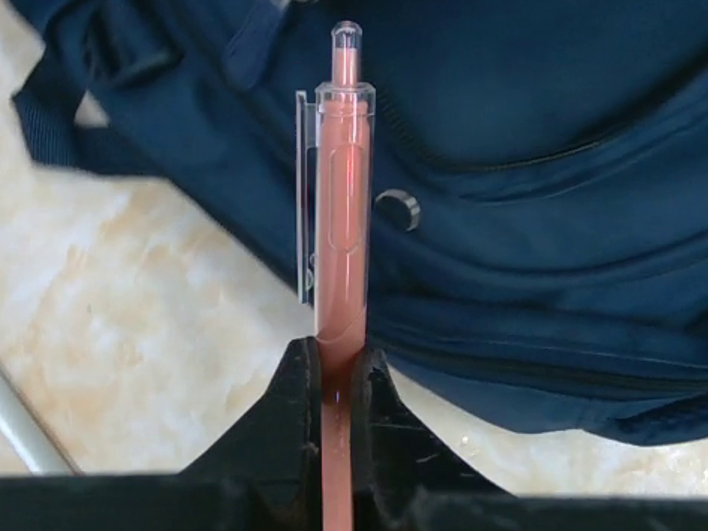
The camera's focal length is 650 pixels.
**Question:** If you stretched a string from the surface at [416, 35] straight to the salmon plastic pen at [343, 183], how long would it be?
**Answer:** 67 millimetres

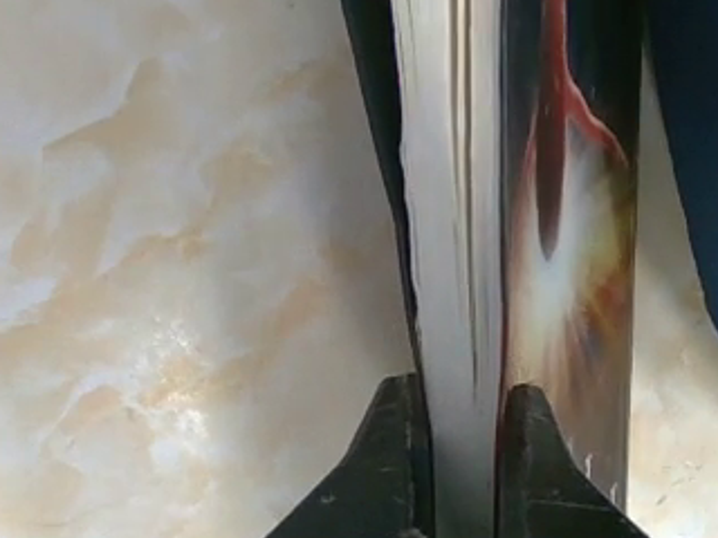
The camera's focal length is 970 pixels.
**Question:** If you stretched a string from the surface at [326, 487] straight to the surface at [472, 388], how long would it be?
**Answer:** 21 millimetres

